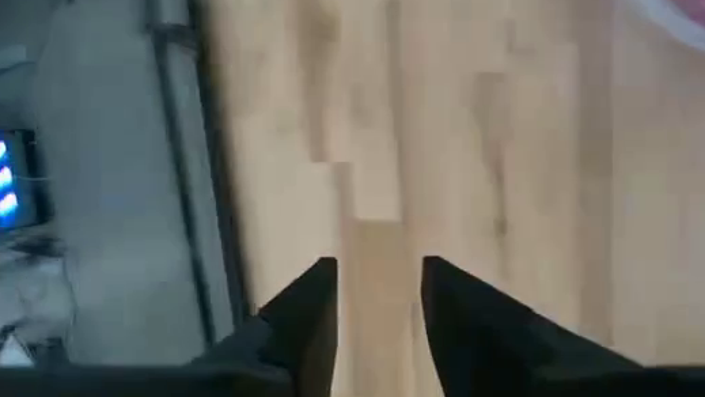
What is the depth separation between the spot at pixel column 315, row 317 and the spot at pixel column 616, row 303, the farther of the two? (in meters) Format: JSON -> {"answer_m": 0.229}
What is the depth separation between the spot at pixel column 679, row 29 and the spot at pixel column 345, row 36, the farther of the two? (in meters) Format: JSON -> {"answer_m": 0.118}
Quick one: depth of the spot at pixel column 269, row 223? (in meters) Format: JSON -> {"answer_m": 0.460}
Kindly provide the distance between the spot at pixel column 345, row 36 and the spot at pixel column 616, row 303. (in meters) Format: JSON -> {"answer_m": 0.293}
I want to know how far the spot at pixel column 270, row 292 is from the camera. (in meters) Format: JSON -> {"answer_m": 0.474}
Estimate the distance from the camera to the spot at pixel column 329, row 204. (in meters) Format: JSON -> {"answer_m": 0.416}
